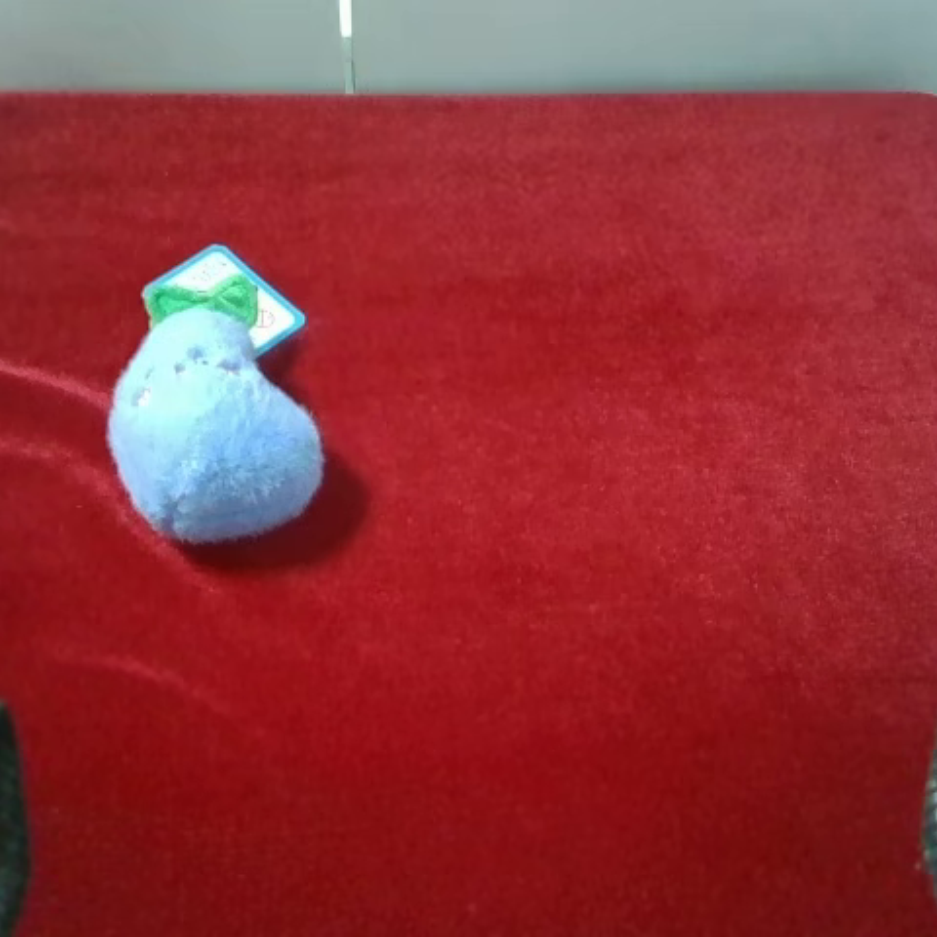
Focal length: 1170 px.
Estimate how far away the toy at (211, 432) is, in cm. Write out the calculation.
Real size ≈ 5.9 cm
Edges: (130, 494), (274, 385)
Apparent size = √((274 - 130)² + (494 - 385)²) = 181 px
Distance from the camera = focal length · real size / apparent size = 1170 · 5.9 / 181 = 38.1 cm
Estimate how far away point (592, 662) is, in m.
0.371
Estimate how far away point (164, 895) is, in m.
0.330
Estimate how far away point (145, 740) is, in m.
0.361
